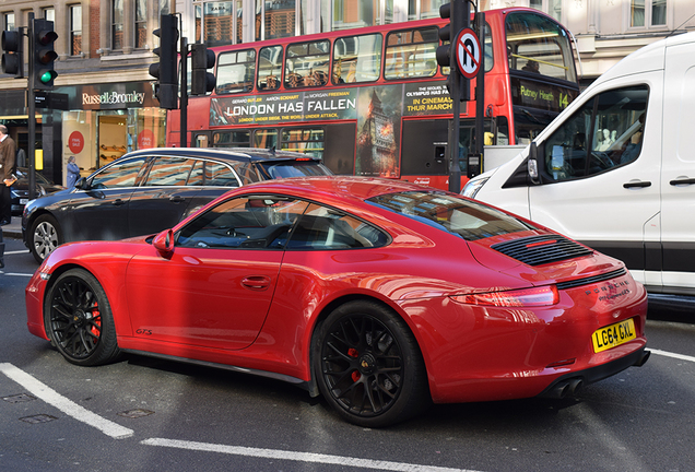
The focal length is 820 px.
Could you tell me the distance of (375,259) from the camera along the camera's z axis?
4211mm

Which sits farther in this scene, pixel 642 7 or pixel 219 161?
pixel 642 7

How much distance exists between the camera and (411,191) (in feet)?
16.4

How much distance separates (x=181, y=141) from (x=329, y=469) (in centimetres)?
970

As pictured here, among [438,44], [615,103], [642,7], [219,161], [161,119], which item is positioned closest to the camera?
[615,103]

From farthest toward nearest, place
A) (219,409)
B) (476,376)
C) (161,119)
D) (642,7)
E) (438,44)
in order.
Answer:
1. (161,119)
2. (642,7)
3. (438,44)
4. (219,409)
5. (476,376)

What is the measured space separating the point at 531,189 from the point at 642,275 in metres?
1.34

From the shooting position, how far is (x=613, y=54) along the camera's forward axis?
71.8 ft

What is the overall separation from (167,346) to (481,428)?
2014 mm

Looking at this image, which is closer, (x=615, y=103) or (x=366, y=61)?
(x=615, y=103)

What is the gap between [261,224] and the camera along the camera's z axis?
15.8ft

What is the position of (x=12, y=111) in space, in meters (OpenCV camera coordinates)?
(-13.70, -5.07, 33.44)

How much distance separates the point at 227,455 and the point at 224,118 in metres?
14.4

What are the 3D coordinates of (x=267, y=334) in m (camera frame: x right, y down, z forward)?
(-0.45, 0.55, 4.54)

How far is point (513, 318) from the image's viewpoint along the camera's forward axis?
3.79 metres

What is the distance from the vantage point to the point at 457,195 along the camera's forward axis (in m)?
5.24

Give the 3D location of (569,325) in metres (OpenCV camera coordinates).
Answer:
(1.05, 0.42, 3.85)

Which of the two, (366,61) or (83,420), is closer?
(83,420)

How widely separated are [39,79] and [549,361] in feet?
40.4

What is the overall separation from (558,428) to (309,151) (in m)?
12.8

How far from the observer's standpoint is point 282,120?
16.7 m

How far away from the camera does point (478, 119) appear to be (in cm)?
1209

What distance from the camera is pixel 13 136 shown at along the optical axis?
3425cm
